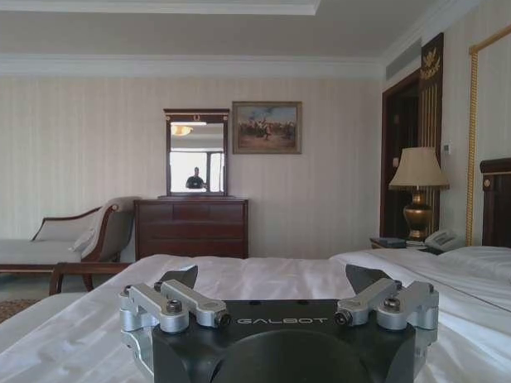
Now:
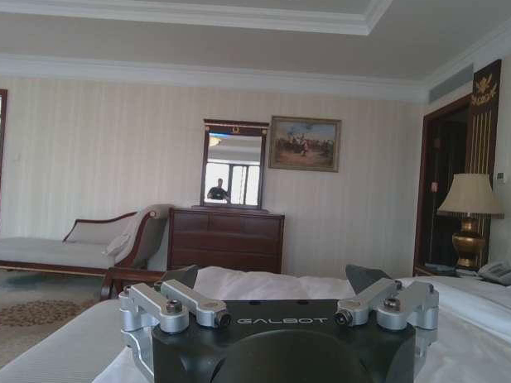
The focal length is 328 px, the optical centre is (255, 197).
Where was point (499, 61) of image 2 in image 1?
[442, 34]
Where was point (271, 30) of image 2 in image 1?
[217, 15]
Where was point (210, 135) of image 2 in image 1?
[173, 124]
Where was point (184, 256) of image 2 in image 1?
[152, 246]
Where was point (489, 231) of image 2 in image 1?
[439, 201]
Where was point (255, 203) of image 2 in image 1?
[220, 189]
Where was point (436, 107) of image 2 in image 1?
[393, 83]
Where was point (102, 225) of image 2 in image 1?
[69, 222]
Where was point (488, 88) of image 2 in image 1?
[433, 62]
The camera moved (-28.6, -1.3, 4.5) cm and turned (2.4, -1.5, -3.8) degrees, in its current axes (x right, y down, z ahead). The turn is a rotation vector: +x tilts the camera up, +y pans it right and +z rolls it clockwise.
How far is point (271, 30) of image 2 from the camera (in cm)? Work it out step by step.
Match in image 1: (217, 15)
Lens distortion: small
With the camera's turn undone = (217, 15) rotated by (-2.4, 1.5, 3.8) degrees = (238, 31)
Disparity in x = 238 − 271 = -33 px
Pixels from centre = 238 − 255 = -17 px
Depth = (focal length × move right − pixels from centre × move ahead) / disparity = (328 × (-28.6) − (-17) × 4.5) / (-33) = (-9380.8 − (-76.5)) / (-33) = -9304.3 / (-33) = 281.9 cm
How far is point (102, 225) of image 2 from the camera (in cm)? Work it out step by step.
Match in image 1: (69, 222)
Lens distortion: small
With the camera's turn undone = (69, 222) rotated by (-2.4, 1.5, 3.8) degrees = (78, 223)
Disparity in x = 78 − 102 = -24 px
Pixels from centre = 78 − 255 = -177 px
Depth = (focal length × move right − pixels from centre × move ahead) / disparity = (328 × (-28.6) − (-177) × 4.5) / (-24) = (-9380.8 − (-796.5)) / (-24) = -8584.3 / (-24) = 357.7 cm
